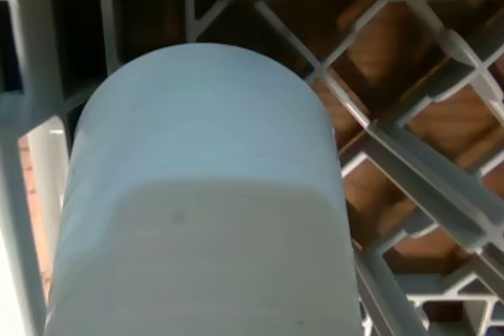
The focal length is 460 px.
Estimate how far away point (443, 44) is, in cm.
16.1
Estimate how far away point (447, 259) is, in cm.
20.8
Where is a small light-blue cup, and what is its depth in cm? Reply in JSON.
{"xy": [201, 232], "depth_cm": 7.8}
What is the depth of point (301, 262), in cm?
7.9
